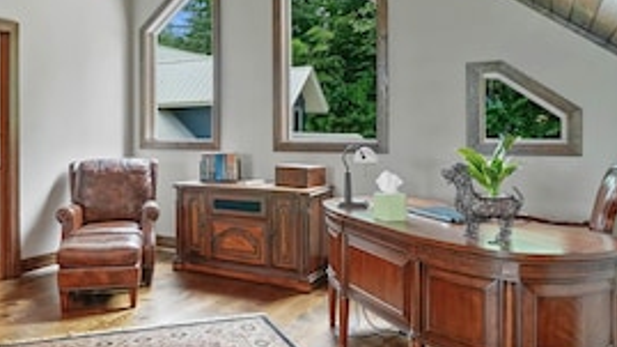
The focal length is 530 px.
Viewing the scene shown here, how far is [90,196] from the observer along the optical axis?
428 cm

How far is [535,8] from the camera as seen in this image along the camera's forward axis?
3714 millimetres

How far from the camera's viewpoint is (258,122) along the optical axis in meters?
4.72

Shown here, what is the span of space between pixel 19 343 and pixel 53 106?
2235 millimetres

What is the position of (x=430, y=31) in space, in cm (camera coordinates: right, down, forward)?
(86, -109, 407)

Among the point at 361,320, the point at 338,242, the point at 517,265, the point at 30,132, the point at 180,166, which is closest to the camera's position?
the point at 517,265

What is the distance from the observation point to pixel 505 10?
3.81 m

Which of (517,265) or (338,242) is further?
(338,242)

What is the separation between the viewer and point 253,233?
4219mm

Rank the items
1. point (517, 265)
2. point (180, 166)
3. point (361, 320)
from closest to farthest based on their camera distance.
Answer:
point (517, 265)
point (361, 320)
point (180, 166)

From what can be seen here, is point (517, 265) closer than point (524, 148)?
Yes

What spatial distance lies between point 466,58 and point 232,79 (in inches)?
78.7

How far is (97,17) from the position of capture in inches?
187

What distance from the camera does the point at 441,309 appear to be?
232cm

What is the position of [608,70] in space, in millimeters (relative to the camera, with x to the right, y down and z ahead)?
(1846, -679, 3629)

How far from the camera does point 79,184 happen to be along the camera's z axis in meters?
4.27

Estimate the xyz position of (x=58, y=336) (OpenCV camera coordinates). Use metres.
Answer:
(-1.48, 0.94, 3.00)

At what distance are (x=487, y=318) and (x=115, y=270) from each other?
2329 millimetres

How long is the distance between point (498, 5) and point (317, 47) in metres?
1.54

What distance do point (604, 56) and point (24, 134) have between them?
4.27 meters

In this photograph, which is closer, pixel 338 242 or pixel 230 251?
pixel 338 242

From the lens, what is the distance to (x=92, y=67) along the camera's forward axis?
474 centimetres

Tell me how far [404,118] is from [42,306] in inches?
117
